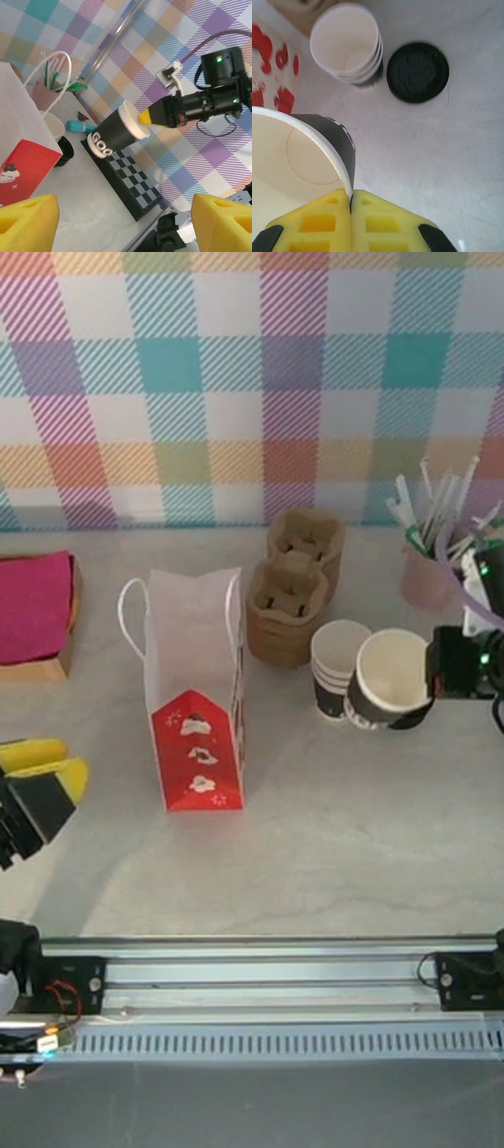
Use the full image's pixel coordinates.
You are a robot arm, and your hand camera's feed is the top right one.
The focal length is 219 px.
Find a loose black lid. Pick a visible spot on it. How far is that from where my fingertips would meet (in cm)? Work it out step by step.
Where the fingertips would meet: at (350, 201), depth ~ 9.3 cm
Loose black lid: at (418, 72), depth ~ 34.0 cm
Forward = object depth - fingertip depth = 34.0 - 9.3 = 24.7 cm
Right of the fingertips ~ 10.9 cm
Down from the fingertips ~ -10.8 cm
Straight-line distance = sqrt(forward**2 + right**2 + down**2) = sqrt(24.7**2 + 10.9**2 + (-10.8)**2) = 29.1 cm
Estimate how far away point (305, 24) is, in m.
0.34
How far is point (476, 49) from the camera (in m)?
0.36
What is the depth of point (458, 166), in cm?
35.2
